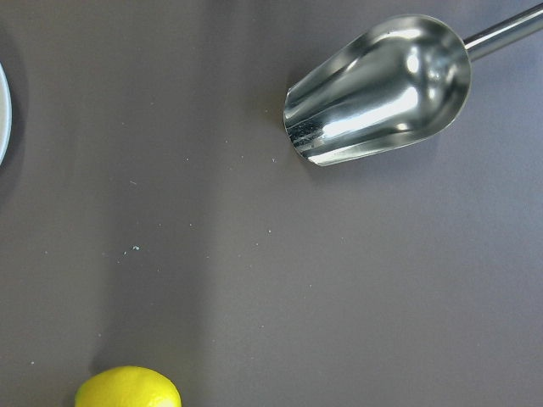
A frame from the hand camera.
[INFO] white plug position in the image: no white plug in view
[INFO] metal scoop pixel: (381, 89)
